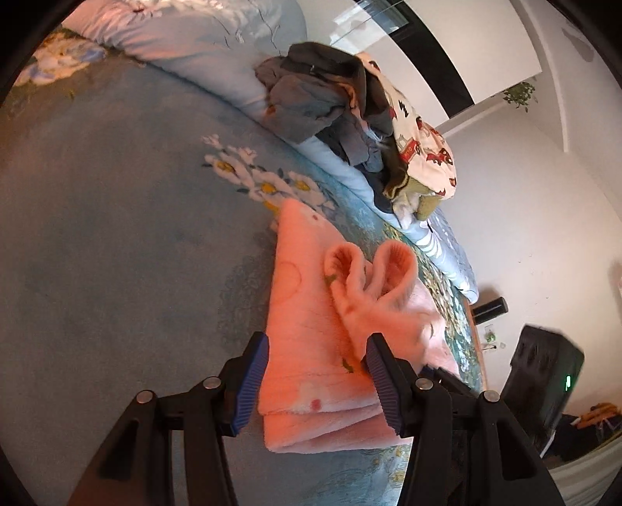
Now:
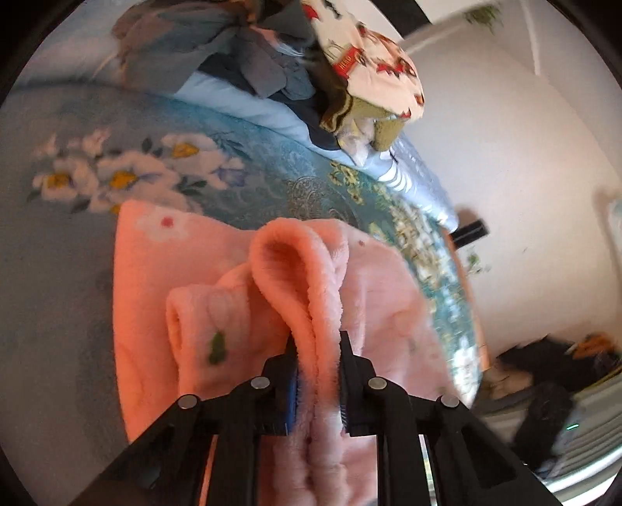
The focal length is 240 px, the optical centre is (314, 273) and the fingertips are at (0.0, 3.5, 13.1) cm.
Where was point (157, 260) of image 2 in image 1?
[311, 233]
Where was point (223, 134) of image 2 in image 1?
[322, 183]
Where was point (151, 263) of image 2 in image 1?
[308, 233]
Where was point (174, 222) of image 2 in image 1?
[318, 219]
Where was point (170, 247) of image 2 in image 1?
[316, 231]
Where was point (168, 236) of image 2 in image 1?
[316, 224]
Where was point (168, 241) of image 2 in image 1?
[317, 227]
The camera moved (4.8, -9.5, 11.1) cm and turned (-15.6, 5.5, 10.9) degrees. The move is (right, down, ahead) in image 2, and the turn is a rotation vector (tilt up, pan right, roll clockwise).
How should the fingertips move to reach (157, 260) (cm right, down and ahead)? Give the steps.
Match in image 1: (311, 233)
Lens distortion: too large to triangulate
Depth ≈ 11.4 cm
Right of the camera ≈ -8.9 cm
Down from the camera ≈ -0.8 cm
Offset = (right, down, depth) − fingertips = (-8.9, -0.8, 11.4) − (0.0, 3.5, 13.1) = (-8.9, -4.3, -1.7) cm
Is that point where the fingertips would close? no
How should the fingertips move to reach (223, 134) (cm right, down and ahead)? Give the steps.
Match in image 1: (322, 183)
Lens distortion: too large to triangulate
Depth ≈ 24.4 cm
Right of the camera ≈ -11.3 cm
Down from the camera ≈ -17.1 cm
Offset = (right, down, depth) − fingertips = (-11.3, -17.1, 24.4) − (0.0, 3.5, 13.1) = (-11.3, -20.6, 11.3) cm
Is that point where the fingertips would close? no
